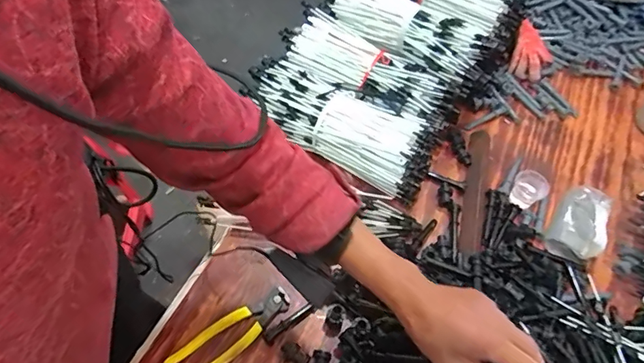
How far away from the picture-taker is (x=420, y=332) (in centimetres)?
44.2

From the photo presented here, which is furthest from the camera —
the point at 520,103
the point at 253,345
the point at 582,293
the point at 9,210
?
the point at 520,103

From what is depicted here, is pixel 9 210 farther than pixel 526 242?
No

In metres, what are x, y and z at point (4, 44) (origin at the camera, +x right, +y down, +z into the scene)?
(-0.124, -0.054, 0.179)

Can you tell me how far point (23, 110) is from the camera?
19.3 cm

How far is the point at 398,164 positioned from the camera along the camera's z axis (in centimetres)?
69.1

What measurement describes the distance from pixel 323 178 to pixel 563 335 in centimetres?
41.8

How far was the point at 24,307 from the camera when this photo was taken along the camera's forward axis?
250 millimetres

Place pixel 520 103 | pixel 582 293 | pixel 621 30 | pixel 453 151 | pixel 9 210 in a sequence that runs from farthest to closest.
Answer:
pixel 621 30 → pixel 520 103 → pixel 453 151 → pixel 582 293 → pixel 9 210

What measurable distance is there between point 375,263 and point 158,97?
0.253 metres

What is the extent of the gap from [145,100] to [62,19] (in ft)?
0.340

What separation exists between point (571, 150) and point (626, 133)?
12.8 centimetres

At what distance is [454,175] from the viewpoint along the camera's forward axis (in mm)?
793

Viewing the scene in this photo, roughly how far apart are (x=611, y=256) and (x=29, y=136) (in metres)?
0.793

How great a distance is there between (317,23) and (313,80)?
0.384 feet

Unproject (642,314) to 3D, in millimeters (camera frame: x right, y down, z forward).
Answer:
(454, 186, 682)

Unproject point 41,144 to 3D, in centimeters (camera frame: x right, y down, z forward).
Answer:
(-12.4, -1.7, 20.6)

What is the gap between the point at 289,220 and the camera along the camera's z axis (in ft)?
1.432

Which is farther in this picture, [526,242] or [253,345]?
[526,242]

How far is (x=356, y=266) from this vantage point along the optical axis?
0.450m

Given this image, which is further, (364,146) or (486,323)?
(364,146)

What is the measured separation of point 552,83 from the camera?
3.142ft

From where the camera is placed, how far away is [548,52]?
96.3 centimetres
